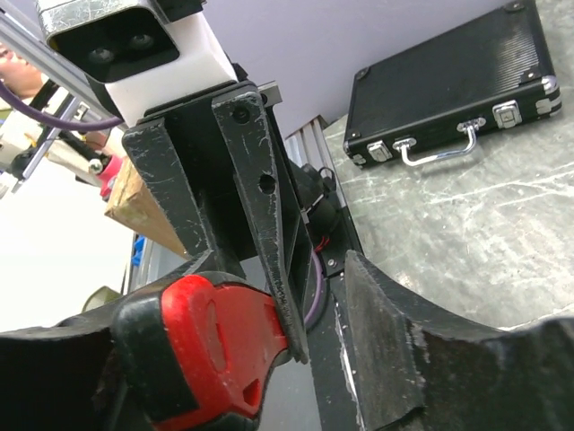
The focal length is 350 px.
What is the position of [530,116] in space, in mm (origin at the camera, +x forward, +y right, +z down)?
(457, 311, -127)

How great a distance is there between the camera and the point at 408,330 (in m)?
0.070

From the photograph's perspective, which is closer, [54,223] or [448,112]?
[448,112]

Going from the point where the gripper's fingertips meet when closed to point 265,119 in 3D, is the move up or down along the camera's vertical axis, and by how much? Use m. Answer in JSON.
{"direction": "up", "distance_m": 0.059}

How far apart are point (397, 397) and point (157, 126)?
0.454ft

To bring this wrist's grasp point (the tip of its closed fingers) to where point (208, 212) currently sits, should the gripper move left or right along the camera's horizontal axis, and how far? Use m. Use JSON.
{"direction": "left", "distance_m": 0.035}

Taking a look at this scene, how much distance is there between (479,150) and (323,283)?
11.64 inches

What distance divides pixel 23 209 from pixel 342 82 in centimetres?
253.0

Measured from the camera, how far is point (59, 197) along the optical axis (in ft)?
8.245

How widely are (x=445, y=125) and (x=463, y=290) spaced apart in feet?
0.765

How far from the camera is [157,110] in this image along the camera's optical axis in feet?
0.531

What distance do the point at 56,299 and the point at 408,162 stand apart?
2700 mm

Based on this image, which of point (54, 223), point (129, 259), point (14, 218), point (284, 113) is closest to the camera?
point (284, 113)

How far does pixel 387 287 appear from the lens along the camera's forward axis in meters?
0.102

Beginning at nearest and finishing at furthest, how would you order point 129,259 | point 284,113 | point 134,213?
point 134,213 → point 284,113 → point 129,259

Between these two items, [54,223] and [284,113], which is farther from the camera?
[54,223]

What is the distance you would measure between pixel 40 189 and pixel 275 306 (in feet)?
9.476

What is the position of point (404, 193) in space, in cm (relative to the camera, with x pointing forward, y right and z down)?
(54.1, 17.0, -3.0)

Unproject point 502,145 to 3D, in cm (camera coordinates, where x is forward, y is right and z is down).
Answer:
(48.3, 28.9, -9.4)

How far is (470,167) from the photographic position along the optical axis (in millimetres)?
496

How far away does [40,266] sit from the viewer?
237.5cm

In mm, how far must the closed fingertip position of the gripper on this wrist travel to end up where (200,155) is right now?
61

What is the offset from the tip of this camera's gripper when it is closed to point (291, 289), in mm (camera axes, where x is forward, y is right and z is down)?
(25, 4, 19)

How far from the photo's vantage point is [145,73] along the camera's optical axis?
0.152 m

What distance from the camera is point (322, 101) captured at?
75.8cm

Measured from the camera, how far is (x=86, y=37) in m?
0.127

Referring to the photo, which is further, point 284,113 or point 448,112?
point 284,113
